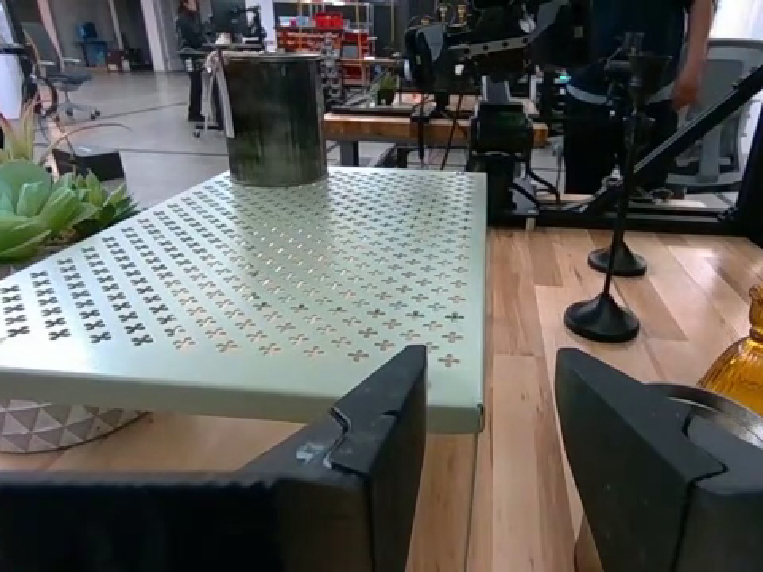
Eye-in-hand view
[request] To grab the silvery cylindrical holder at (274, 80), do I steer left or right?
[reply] left
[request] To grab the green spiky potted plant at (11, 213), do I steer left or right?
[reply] left
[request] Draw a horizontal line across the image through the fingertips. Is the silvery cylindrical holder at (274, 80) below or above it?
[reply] above
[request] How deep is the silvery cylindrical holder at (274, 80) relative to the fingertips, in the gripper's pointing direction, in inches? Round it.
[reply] about 11 inches
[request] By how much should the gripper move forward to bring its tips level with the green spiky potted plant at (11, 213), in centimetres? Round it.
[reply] about 18 centimetres
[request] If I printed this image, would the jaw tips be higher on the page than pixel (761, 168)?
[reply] no
